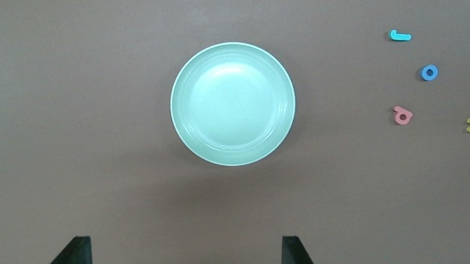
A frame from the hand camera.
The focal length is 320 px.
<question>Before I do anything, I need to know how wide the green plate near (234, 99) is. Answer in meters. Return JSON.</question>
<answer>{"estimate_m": 0.196}</answer>
